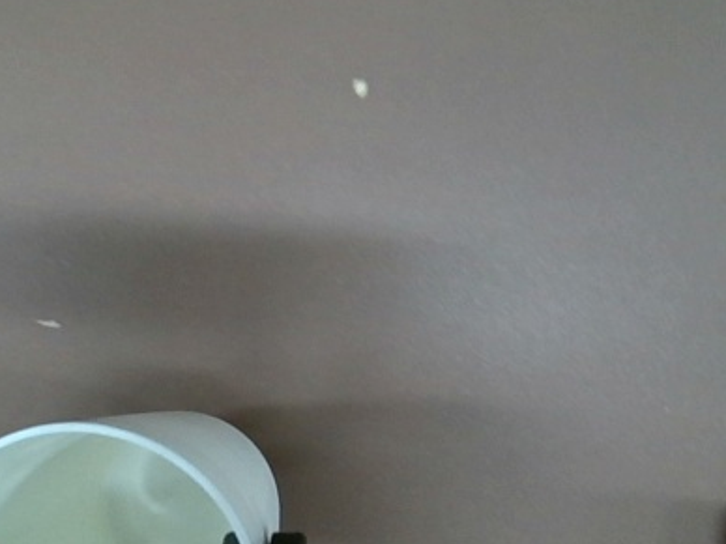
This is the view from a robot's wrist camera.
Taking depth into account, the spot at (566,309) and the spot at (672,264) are four centimetres apart.
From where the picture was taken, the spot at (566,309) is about twenty-three centimetres away.
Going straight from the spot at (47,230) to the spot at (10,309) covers three centimetres.
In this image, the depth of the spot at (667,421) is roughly twenty-three centimetres.
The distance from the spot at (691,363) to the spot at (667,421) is two centimetres.
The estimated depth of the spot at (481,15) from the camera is twenty-four centimetres.
